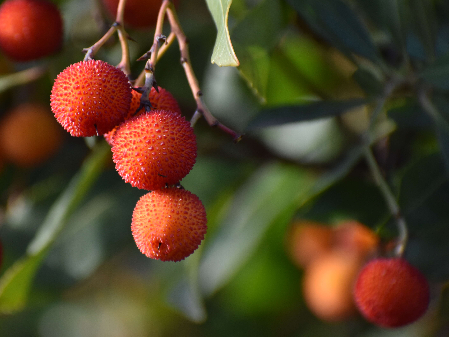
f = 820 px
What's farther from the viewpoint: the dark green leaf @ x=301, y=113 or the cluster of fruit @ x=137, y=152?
The dark green leaf

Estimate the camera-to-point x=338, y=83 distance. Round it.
Approximately 33 centimetres

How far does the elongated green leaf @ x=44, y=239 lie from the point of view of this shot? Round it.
Approximately 25 centimetres

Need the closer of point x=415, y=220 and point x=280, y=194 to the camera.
Point x=415, y=220

